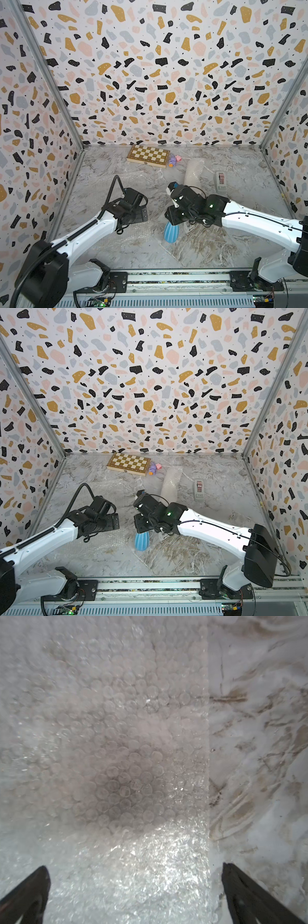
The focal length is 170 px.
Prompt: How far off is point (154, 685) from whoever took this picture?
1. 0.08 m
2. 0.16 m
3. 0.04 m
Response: 2

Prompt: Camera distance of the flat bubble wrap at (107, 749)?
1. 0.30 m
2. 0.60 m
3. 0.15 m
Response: 3

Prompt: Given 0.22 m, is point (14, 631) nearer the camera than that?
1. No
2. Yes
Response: 2

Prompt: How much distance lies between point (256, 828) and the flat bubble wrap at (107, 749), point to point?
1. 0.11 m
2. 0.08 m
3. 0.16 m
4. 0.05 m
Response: 3

